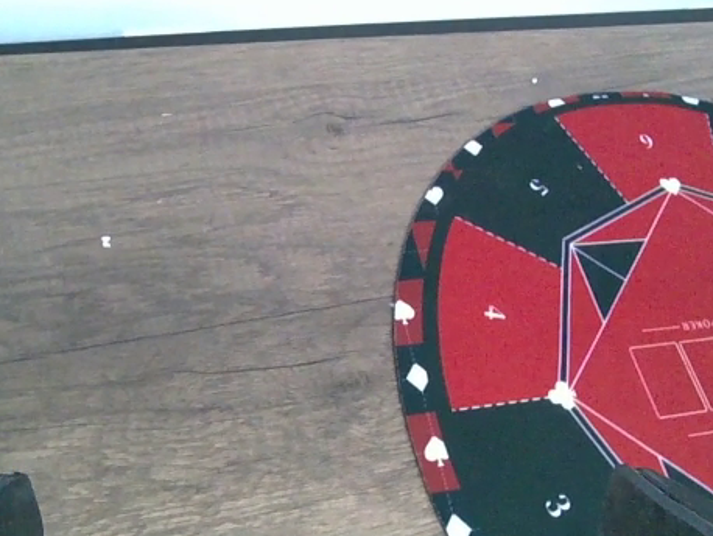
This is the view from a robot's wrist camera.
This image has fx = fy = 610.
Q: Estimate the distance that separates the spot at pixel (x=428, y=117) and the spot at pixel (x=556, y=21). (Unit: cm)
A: 19.6 centimeters
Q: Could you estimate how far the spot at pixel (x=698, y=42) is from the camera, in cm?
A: 58.2 centimeters
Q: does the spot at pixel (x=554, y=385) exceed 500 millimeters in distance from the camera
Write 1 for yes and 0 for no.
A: 0
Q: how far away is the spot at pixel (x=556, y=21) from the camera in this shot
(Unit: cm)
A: 56.7 centimeters
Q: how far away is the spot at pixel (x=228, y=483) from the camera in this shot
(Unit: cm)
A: 30.3 centimeters
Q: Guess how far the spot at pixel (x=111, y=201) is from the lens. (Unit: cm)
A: 37.3 centimeters
